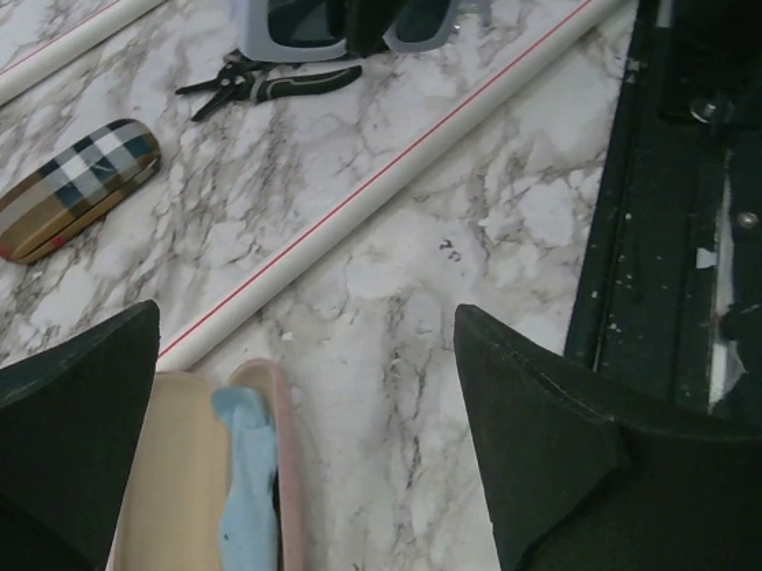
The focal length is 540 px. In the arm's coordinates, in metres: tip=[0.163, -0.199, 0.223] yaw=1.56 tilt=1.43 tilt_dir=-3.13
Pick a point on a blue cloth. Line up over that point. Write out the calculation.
Blue cloth: at (247, 526)
Where the gripper would land: (372, 461)
Gap right in the picture ≈ -0.069 m
Gap up in the picture ≈ -0.037 m
Picture right, in the arm's axes = (cos(yaw), sin(yaw)) = (cos(1.56), sin(1.56)) = (0.011, 1.000)
Picture up, in the arm's axes = (-sin(yaw), cos(yaw)) = (-1.000, 0.011)
Move = gap right × picture right + gap up × picture up = -0.069 × (0.011, 1.000) + (-0.037) × (-1.000, 0.011) = (0.036, -0.069) m
New position = tip + move = (0.163, -0.199) + (0.036, -0.069) = (0.199, -0.268) m
Length of the move = √(0.036² + (-0.069)²) = 0.078 m
Lined up before the move (within 0.02 m)? 0.078 ≥ 0.02, so no
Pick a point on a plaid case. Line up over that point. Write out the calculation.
Plaid case: at (104, 167)
Where the gripper would land: (372, 461)
Gap right in the picture ≈ -0.206 m
Gap up in the picture ≈ 0.226 m
Picture right, in the arm's axes = (cos(yaw), sin(yaw)) = (cos(1.56), sin(1.56)) = (0.011, 1.000)
Picture up, in the arm's axes = (-sin(yaw), cos(yaw)) = (-1.000, 0.011)
Move = gap right × picture right + gap up × picture up = -0.206 × (0.011, 1.000) + 0.226 × (-1.000, 0.011) = (-0.228, -0.204) m
New position = tip + move = (0.163, -0.199) + (-0.228, -0.204) = (-0.065, -0.403) m
Length of the move = √((-0.228)² + (-0.204)²) = 0.306 m
Lined up before the move (within 0.02 m)? 0.306 ≥ 0.02, so no
